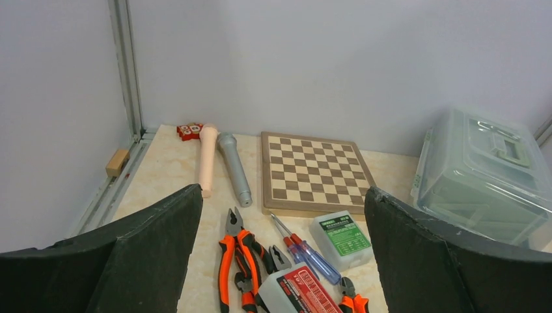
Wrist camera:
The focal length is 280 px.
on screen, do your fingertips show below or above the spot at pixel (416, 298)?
above
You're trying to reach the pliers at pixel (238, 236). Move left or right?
left
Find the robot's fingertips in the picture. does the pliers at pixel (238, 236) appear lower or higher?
lower
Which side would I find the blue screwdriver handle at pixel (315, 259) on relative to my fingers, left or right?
right
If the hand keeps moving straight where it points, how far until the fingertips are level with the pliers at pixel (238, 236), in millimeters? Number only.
135
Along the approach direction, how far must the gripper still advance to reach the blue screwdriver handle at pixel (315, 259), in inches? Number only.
4.3
